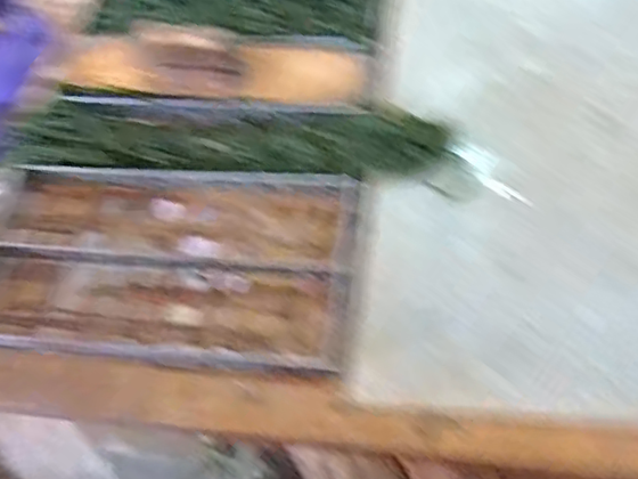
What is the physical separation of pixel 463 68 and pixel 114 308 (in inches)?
10.93

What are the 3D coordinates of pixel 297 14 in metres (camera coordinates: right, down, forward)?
(-0.016, -0.172, 0.511)

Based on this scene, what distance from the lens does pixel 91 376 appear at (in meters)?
0.402

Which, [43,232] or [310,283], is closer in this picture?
[310,283]

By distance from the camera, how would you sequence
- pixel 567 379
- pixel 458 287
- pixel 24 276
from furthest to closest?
1. pixel 24 276
2. pixel 458 287
3. pixel 567 379

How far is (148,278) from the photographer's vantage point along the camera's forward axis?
0.445 m

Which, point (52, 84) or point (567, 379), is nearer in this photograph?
point (567, 379)

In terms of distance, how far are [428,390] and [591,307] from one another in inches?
4.06

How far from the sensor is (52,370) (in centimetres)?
41.3

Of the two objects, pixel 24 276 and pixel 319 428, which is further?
pixel 24 276

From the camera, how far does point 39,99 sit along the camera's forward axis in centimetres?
48.6

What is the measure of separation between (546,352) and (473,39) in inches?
8.68

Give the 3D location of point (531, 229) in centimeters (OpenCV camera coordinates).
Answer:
(12.8, -0.6, 39.7)

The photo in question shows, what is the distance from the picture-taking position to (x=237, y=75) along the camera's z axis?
477 mm

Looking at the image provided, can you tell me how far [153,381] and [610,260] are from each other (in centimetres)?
27.3

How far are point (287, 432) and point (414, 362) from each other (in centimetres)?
8.0

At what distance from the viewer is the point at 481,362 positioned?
367 millimetres

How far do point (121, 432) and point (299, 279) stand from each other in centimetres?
68.9

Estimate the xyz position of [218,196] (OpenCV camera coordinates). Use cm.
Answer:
(-6.7, -2.9, 45.5)

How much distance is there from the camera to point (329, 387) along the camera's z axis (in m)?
0.376

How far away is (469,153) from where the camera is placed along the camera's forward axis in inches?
16.40

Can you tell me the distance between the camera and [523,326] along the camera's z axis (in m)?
0.371

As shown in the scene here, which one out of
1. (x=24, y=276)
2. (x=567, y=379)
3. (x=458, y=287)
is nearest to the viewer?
(x=567, y=379)
